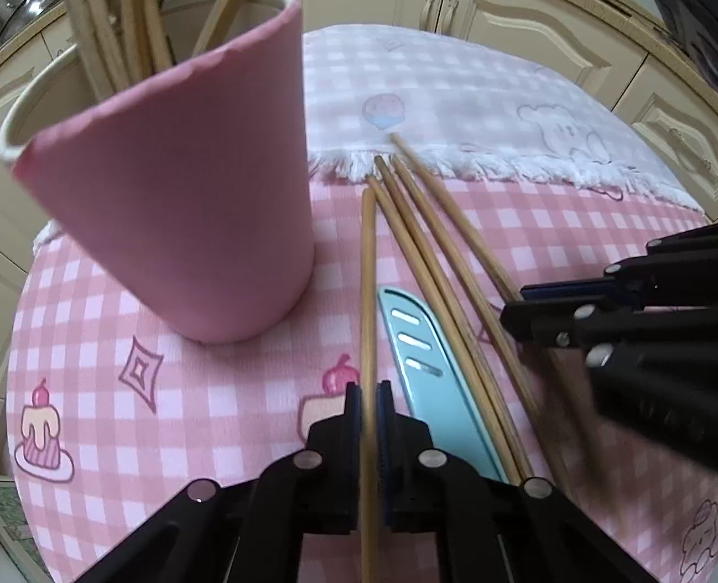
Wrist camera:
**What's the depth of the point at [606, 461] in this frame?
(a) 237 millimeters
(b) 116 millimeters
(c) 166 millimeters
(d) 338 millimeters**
b

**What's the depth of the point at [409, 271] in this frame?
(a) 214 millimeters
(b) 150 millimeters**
b

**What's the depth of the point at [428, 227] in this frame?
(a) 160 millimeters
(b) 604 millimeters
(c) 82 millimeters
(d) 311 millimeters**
a

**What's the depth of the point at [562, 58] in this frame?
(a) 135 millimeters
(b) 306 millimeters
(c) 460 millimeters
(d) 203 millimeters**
c

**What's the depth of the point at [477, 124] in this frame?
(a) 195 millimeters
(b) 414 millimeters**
a

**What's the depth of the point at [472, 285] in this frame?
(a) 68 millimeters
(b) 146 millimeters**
b

